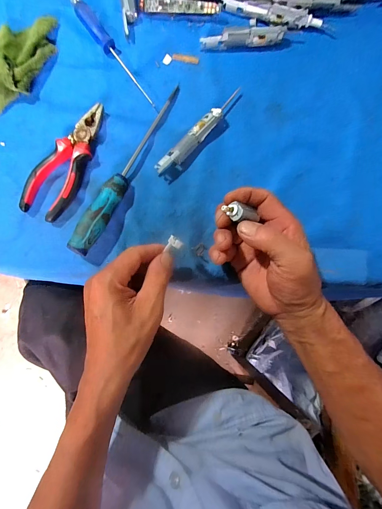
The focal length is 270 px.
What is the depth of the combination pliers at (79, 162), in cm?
33.5
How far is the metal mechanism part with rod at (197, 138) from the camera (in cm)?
33.3
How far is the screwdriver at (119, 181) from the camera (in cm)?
32.6
